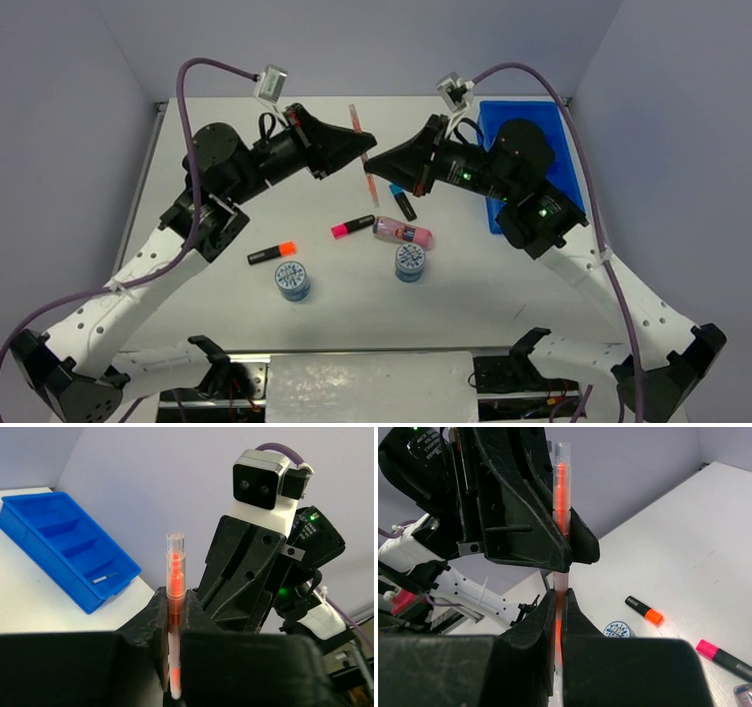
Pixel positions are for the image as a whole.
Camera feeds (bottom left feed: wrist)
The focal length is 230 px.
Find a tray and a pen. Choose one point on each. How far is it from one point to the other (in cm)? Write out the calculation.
Tray: at (64, 549), depth ≈ 60.6 cm
Pen: at (175, 567), depth ≈ 11.0 cm
Gap across the image ≈ 32.4 cm
Depth gap = 60.6 − 11.0 = 49.6 cm
Distance = √(gap across the image² + depth gap²) = √(32.4² + 49.6²) = 59.2 cm
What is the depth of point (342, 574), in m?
0.67
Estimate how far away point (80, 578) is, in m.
0.55
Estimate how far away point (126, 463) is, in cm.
73.0
